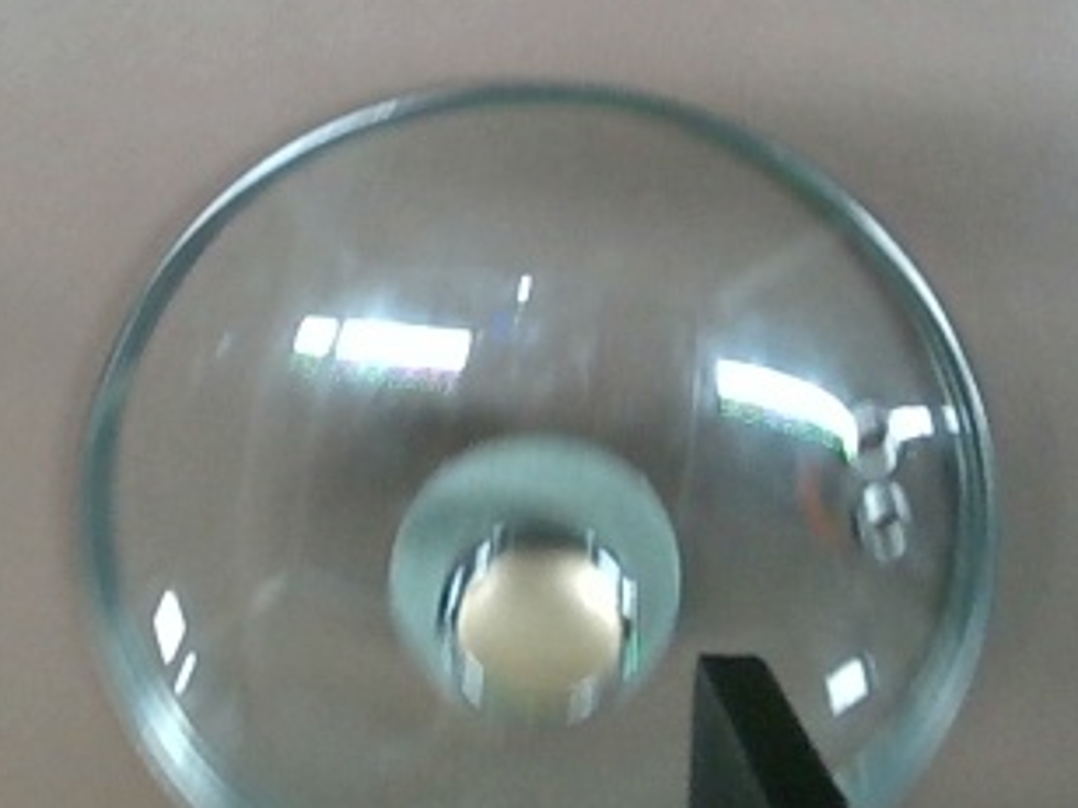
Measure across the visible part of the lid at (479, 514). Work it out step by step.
Physical span ≈ 24.2 cm
Edges: (85, 514), (992, 514)
Span in pixels = 992 − 85 = 907 px
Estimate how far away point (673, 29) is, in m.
0.34
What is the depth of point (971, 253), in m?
0.35
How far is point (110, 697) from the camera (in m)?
0.38
